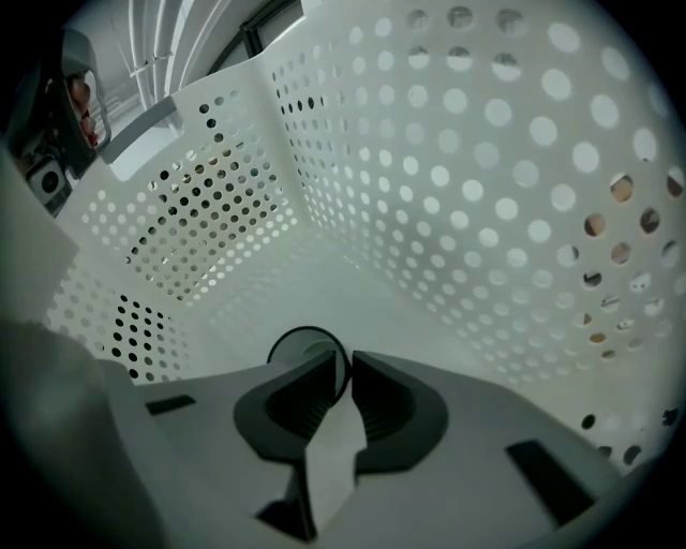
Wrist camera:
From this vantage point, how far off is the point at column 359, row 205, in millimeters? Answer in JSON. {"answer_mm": 122}
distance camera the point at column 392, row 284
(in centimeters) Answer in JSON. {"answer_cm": 15.6}
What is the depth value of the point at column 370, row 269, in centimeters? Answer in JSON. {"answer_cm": 17.0}
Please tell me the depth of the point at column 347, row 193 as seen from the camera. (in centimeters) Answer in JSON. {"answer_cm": 12.4}
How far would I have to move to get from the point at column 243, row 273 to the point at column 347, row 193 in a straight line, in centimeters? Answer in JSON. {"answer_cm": 16.6}
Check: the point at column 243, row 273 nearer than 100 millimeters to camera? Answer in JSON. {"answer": false}
